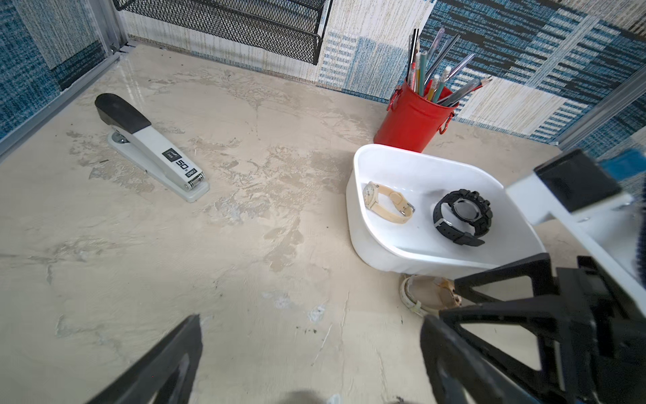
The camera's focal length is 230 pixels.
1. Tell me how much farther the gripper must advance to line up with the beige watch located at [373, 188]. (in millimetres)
Roughly 235 millimetres ahead of the tips.
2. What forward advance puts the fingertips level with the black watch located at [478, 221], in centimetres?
That'd be 21.9 centimetres.
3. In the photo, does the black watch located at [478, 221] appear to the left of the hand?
No.
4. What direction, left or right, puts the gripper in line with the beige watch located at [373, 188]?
Right for the beige watch located at [373, 188].
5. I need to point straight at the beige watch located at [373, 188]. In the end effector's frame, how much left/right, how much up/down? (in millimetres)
Move 89 millimetres to the right and 51 millimetres down.
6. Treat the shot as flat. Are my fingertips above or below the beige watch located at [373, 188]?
In the shot, the fingertips are below the beige watch located at [373, 188].
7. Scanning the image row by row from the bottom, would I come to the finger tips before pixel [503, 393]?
No.
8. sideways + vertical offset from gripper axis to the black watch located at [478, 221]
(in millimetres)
The in-plane displacement from the gripper axis to the black watch located at [478, 221] amounts to 246 millimetres to the right and 93 millimetres down.
